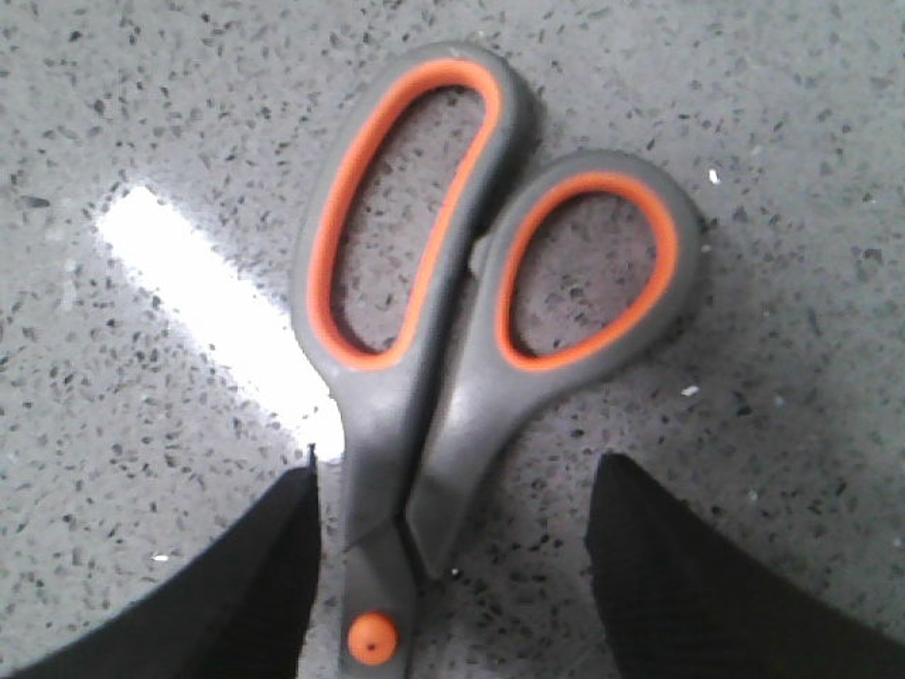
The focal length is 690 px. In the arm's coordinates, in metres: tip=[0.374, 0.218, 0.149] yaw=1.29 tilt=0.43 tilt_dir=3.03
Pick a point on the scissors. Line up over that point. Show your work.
Scissors: pixel (422, 442)
Going straight down, the gripper lands at: (469, 490)
Gap right in the picture ≈ -0.010 m
Gap up in the picture ≈ 0.009 m
Picture right, in the arm's axes = (cos(yaw), sin(yaw)) = (cos(1.29), sin(1.29)) = (0.277, 0.961)
Picture up, in the arm's axes = (-sin(yaw), cos(yaw)) = (-0.961, 0.277)
Move = gap right · picture right + gap up · picture up = -0.010 · (0.277, 0.961) + 0.009 · (-0.961, 0.277) = (-0.011, -0.007) m
Goal = tip + move = (0.374, 0.218) + (-0.011, -0.007) = (0.363, 0.211) m
Distance to move = √((-0.011)² + (-0.007)²) = 0.013 m
Lined up before moving (within 0.02 m)? 0.013 < 0.02, so yes
